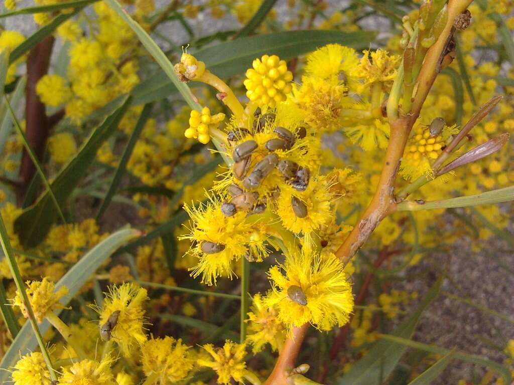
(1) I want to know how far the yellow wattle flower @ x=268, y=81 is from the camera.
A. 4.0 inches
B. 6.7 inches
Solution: A
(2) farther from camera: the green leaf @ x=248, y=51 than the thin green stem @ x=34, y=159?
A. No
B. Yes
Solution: B
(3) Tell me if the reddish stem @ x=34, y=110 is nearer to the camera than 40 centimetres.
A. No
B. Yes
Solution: B
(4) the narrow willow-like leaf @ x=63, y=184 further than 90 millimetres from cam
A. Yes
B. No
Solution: A
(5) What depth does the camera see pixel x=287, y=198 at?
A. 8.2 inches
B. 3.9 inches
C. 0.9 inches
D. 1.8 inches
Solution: B
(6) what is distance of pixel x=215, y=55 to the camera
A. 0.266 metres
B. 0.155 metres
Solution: B
